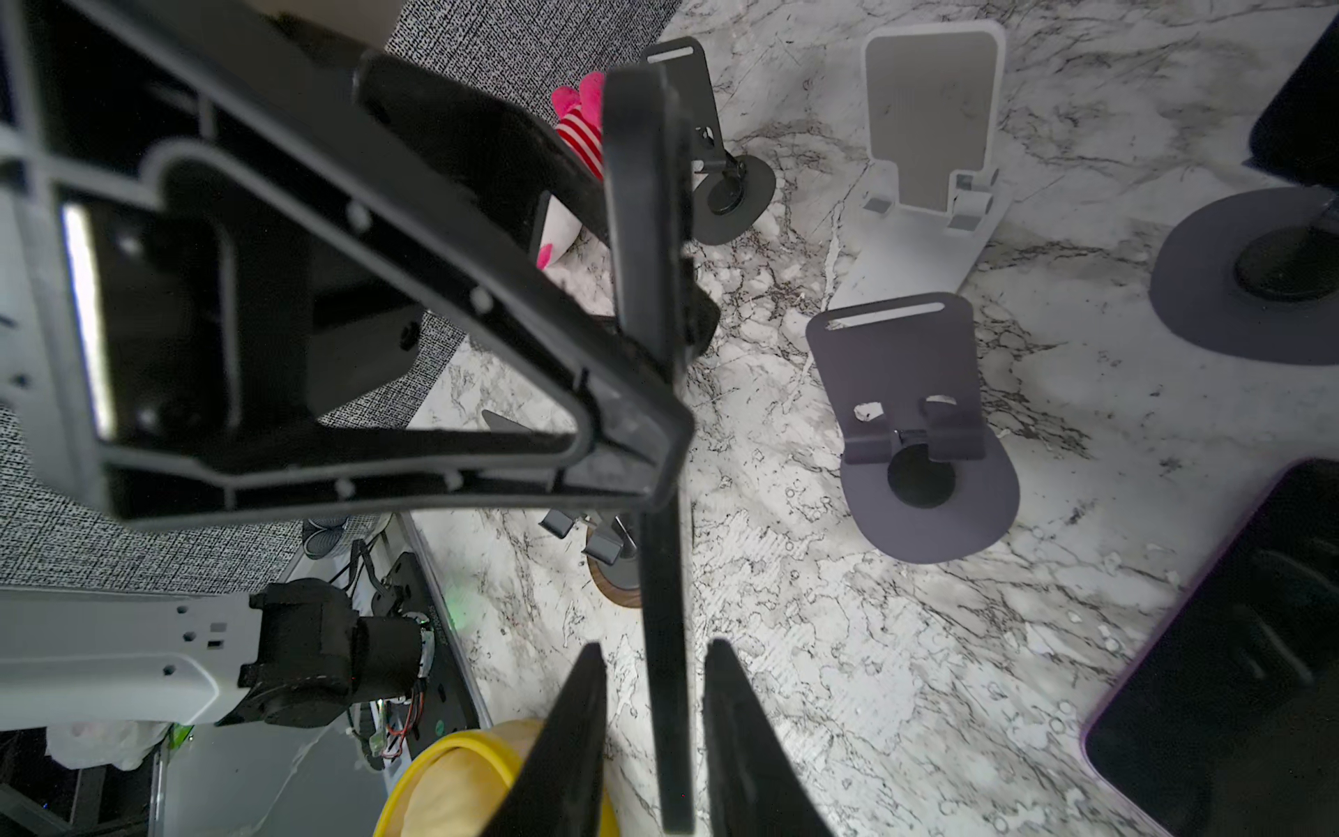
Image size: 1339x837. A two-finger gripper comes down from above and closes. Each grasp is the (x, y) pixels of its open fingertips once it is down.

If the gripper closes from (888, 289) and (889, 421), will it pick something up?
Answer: Yes

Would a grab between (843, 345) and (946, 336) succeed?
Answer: No

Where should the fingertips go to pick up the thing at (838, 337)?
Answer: [[803, 373], [999, 335]]

